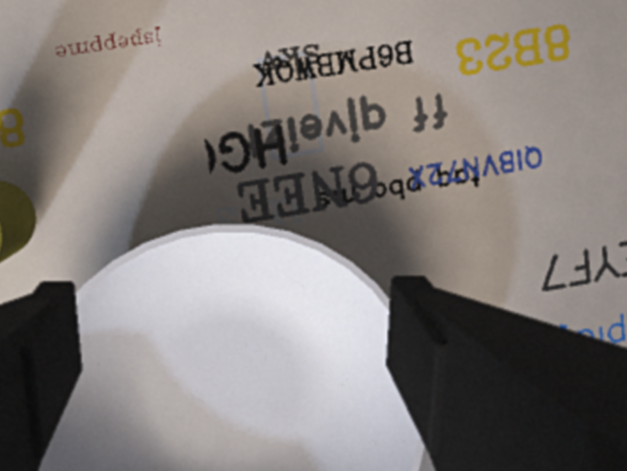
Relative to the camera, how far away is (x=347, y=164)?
267mm

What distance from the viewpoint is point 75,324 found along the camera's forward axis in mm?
110

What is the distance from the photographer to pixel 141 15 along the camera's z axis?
239 mm

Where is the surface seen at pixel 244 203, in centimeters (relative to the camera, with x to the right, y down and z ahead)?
(-3.1, -1.4, 25.9)

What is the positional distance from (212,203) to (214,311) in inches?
1.86

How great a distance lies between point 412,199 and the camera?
0.28 metres

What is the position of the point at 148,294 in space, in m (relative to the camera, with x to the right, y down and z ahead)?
(-0.069, 0.024, 0.243)

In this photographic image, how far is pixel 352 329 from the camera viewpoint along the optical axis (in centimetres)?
26.1

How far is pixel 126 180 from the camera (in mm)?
247

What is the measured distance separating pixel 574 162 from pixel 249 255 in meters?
0.16

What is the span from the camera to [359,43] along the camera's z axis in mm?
261

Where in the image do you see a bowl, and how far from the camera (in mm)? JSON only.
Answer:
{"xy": [230, 422], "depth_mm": 268}

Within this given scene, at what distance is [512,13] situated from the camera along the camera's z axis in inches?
10.79
